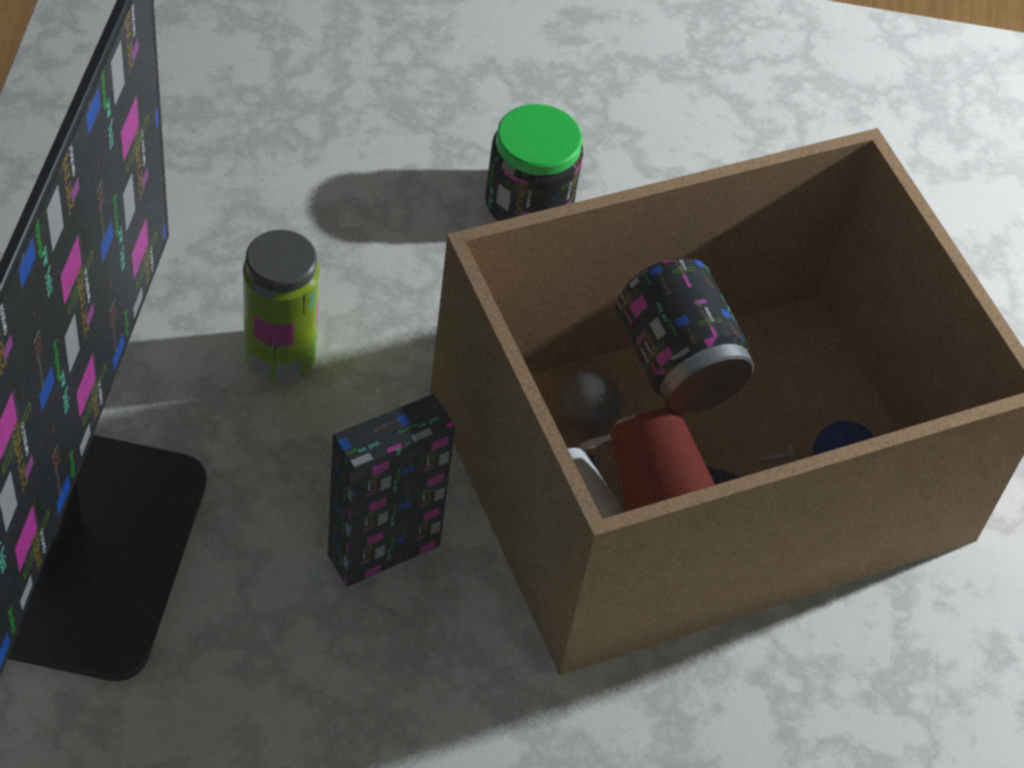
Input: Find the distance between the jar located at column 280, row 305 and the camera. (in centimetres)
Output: 168
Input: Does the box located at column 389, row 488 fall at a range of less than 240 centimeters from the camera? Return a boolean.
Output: True
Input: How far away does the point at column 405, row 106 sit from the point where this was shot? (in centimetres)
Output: 199
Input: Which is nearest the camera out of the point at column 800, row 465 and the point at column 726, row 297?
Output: point at column 800, row 465
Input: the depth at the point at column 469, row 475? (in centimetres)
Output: 173
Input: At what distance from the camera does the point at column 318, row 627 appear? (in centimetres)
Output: 164
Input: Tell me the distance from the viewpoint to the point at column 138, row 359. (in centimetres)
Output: 178
